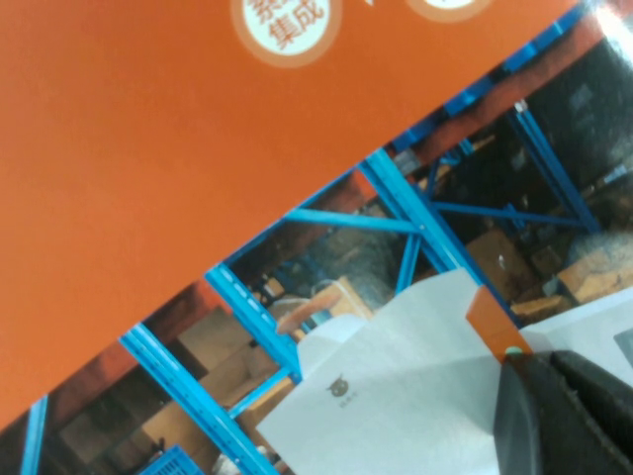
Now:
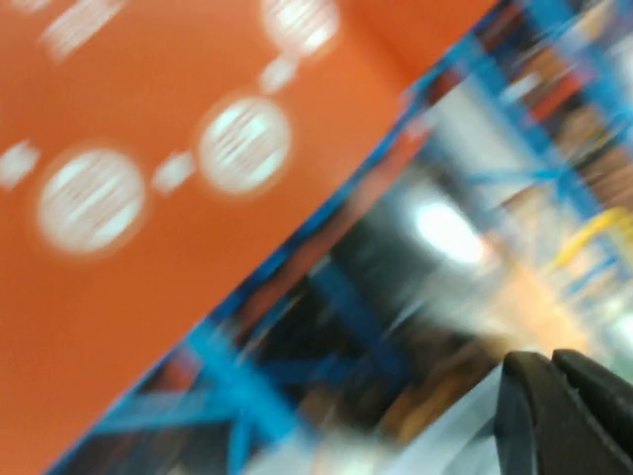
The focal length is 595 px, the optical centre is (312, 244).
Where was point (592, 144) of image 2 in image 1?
out of view
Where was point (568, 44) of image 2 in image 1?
out of view
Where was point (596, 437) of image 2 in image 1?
on the gripper
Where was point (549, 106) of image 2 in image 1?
out of view
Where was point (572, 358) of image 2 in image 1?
on the gripper
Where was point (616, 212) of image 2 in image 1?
out of view
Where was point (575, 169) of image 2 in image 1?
out of view
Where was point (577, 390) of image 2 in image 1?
on the gripper
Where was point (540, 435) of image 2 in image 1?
on the gripper
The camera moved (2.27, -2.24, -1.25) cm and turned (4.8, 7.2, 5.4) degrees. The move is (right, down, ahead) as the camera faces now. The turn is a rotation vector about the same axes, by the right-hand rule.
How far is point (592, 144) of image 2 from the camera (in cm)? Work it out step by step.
In image 1: out of view, so can't triangulate
Depth ~ 14.3 cm
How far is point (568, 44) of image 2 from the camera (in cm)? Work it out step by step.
In image 1: out of view, so can't triangulate
Depth ~ 14.2 cm
